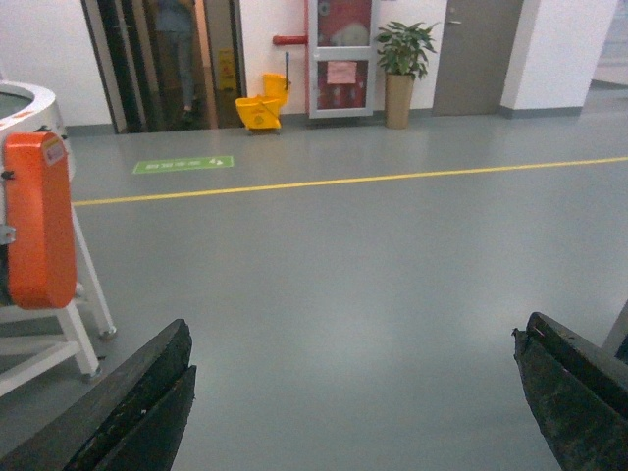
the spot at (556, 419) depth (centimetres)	8
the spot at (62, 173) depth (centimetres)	102
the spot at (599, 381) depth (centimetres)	8
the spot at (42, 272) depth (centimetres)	94
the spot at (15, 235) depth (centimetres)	93
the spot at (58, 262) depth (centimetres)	99
